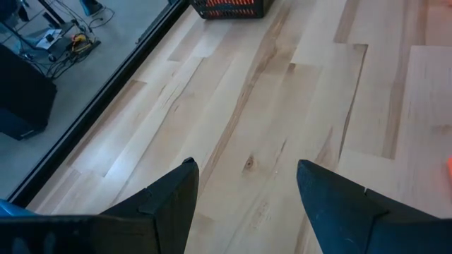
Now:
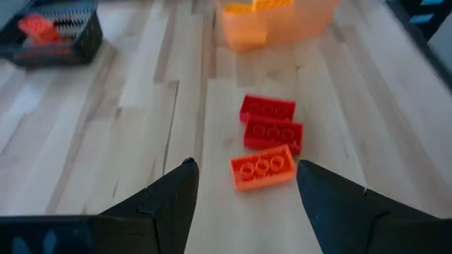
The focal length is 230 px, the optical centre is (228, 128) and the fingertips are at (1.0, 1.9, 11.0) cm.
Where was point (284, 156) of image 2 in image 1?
out of view
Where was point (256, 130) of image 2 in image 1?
out of view
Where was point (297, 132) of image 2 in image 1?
out of view
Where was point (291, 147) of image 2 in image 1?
out of view
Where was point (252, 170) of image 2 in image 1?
out of view
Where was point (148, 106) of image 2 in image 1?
[326, 67]
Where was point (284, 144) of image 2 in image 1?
out of view
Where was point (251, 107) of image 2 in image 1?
out of view
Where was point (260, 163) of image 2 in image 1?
out of view
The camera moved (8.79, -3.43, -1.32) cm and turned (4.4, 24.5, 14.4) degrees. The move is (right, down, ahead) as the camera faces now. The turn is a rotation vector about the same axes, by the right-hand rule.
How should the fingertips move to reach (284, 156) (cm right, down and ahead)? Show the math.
Same point in image 1: out of view, so can't triangulate
Estimated depth: about 24.5 cm
Right of the camera = (x - centre x) * depth / focal length = (284 - 228) * 24.5 / 230 = 6.0 cm
Down from the camera = (y - centre y) * depth / focal length = (156 - 128) * 24.5 / 230 = 3.0 cm
Offset = (right, down, depth) - fingertips = (6.0, 3.0, 24.5) - (1.0, 1.9, 11.0) = (5.0, 1.1, 13.5) cm
Is that point where the fingertips would close? no
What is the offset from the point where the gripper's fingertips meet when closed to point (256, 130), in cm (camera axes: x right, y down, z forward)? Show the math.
Same point in image 1: out of view, so can't triangulate
Estimated depth: about 26.3 cm
Right of the camera = (x - centre x) * depth / focal length = (256 - 228) * 26.3 / 230 = 3.2 cm
Down from the camera = (y - centre y) * depth / focal length = (130 - 128) * 26.3 / 230 = 0.2 cm
Offset = (right, down, depth) - fingertips = (3.2, 0.2, 26.3) - (1.0, 1.9, 11.0) = (2.2, -1.7, 15.3) cm
Is that point where the fingertips would close? no
